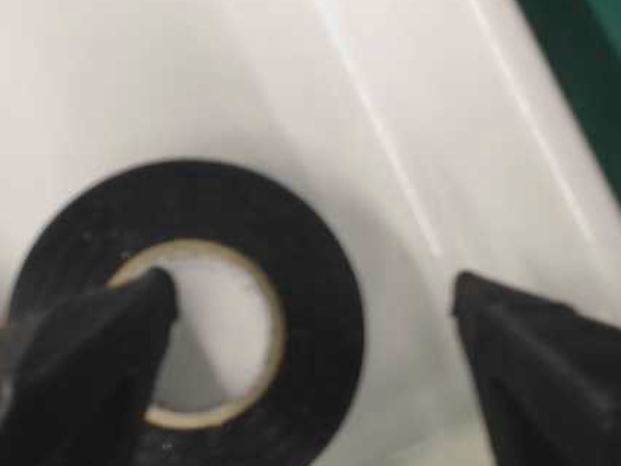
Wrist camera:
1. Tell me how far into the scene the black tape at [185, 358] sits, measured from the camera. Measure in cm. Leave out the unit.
20
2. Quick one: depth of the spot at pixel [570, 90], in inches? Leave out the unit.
9
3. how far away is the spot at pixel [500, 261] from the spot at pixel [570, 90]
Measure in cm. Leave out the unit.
5
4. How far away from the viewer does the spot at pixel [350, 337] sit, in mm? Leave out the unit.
197
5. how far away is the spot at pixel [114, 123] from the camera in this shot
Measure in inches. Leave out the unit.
8
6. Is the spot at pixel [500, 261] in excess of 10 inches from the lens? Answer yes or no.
No.
